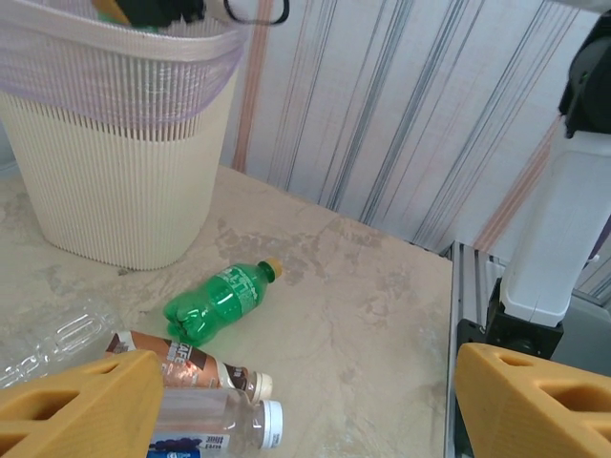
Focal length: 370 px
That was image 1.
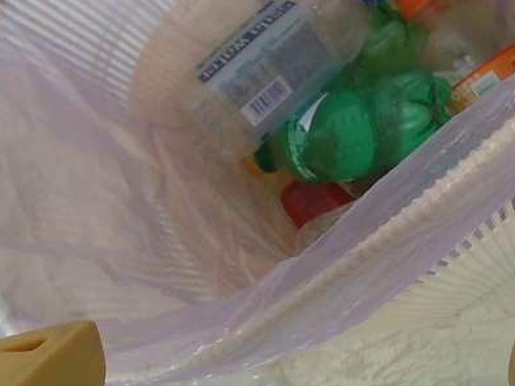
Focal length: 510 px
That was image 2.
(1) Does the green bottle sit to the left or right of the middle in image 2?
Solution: right
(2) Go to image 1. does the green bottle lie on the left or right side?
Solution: left
